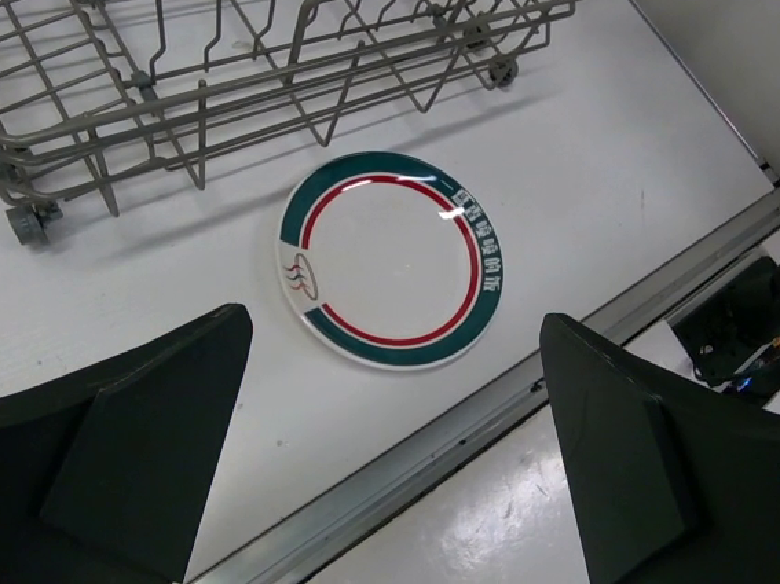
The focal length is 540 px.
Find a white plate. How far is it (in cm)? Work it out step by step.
Position in the image: (391, 260)
Opposite edges: (283, 216), (495, 305)
Apparent size = √((495 - 283)² + (305 - 216)²) = 230 px
True size ≈ 19.6 cm
Distance = focal length · true size / apparent size = 540 · 19.6 / 230 = 46.0 cm
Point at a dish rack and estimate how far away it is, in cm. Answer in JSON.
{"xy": [141, 48], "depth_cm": 46.4}
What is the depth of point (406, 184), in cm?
49.7
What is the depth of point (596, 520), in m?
0.105
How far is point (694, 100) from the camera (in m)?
0.720
